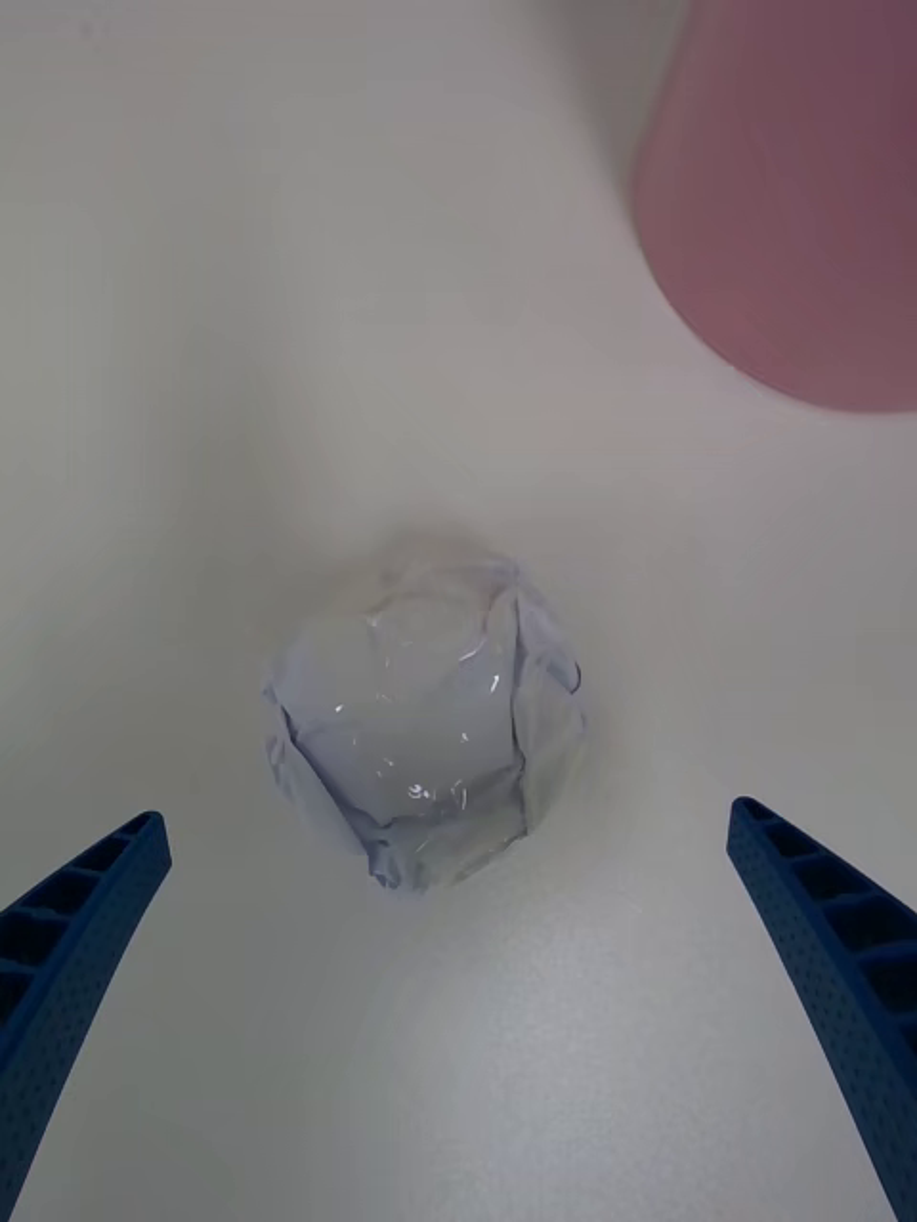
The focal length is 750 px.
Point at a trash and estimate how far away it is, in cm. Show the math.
Pixel: (426, 736)
Endpoints: (320, 830), (541, 597)
Apparent size = √((541 - 320)² + (830 - 597)²) = 321 px
Actual size ≈ 6.7 cm
Depth = focal length · actual size / apparent size = 750 · 6.7 / 321 = 15.7 cm
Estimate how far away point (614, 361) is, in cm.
24.1
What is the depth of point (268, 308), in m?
0.240
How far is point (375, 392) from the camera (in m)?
0.236
